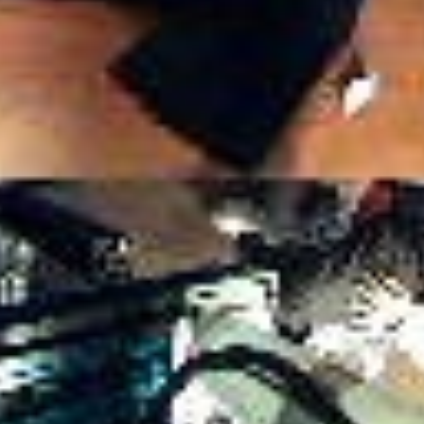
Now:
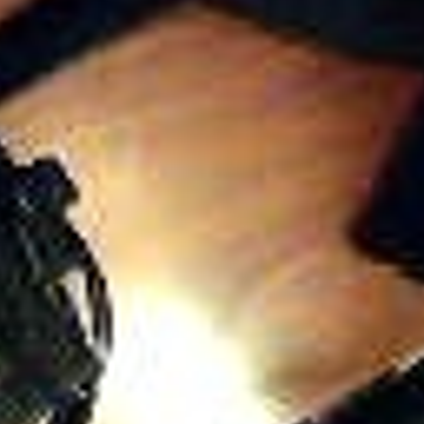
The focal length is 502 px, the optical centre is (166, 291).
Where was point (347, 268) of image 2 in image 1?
[48, 87]
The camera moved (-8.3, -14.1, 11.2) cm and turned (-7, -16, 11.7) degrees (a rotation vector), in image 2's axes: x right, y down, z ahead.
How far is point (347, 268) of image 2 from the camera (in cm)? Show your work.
In image 1: (48, 87)
Lens distortion: too large to triangulate
Estimated depth ≈ 17.1 cm
